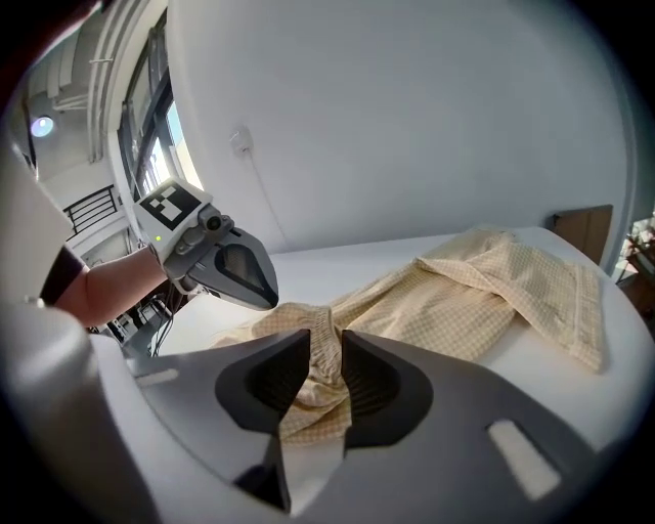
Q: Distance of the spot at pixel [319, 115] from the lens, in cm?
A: Estimated at 37.1 cm.
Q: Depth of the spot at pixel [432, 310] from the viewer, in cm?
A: 16.9 cm.
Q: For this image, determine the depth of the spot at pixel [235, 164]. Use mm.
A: I'd estimate 546 mm.
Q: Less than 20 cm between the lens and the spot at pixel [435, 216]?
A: no
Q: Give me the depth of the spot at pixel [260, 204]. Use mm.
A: That's 610 mm.
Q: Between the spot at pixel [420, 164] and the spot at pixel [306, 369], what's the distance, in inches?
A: Close to 19.9 in.
